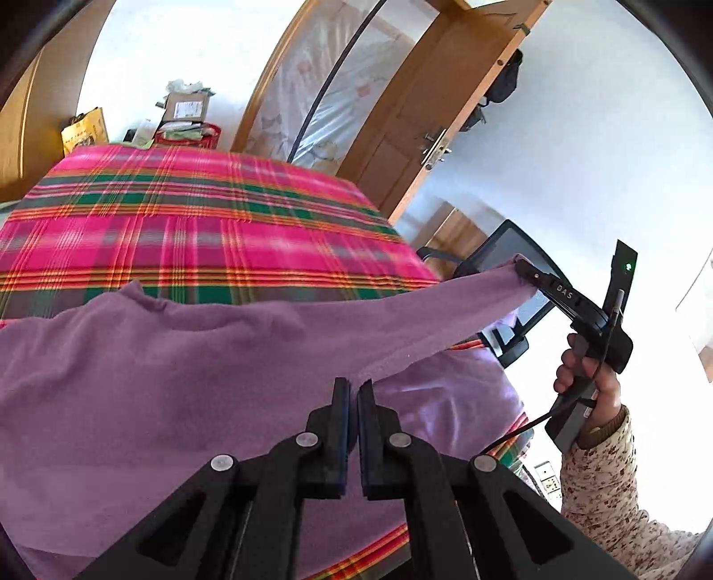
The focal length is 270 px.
Depth check: is the purple garment at (156, 379) in front of the cardboard box at (185, 107) from the camera's point of view? (yes/no)
yes
How far into the scene is the plaid bed at (201, 214), counting from the camera in centimeters? Answer in a sentence.
I'd say 31.4 cm.
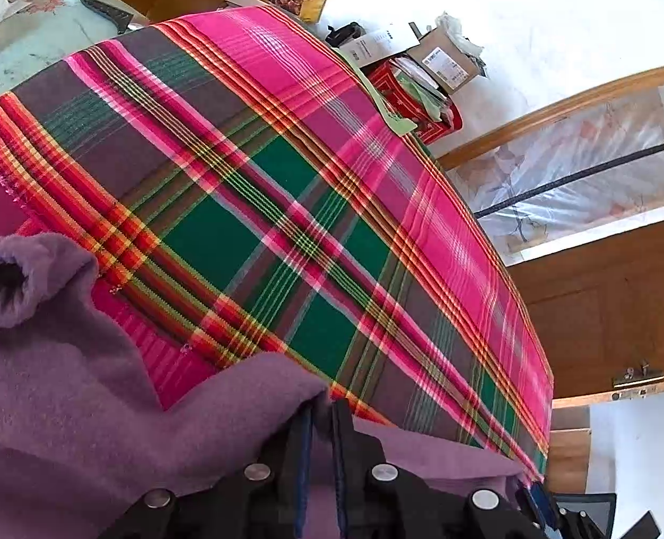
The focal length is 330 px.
Depth check: is pixel (138, 324) in front of the plaid cloth at (273, 189) from the camera's point of view? (yes/no)
yes
How far into the scene is pixel (227, 197), counting from the camera in centimeters? Answer in a sentence.
I'd say 16.3 cm.
